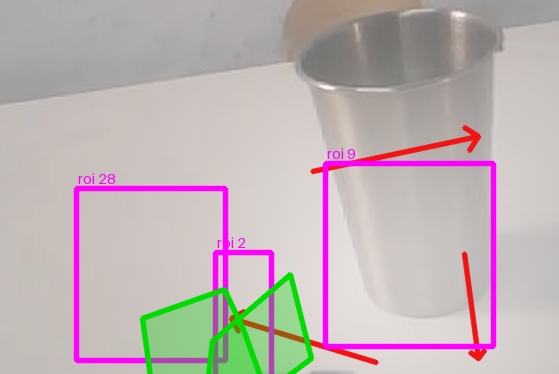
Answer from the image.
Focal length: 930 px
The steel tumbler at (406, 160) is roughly 2.8 in across.
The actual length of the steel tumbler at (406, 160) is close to 5.6 in.
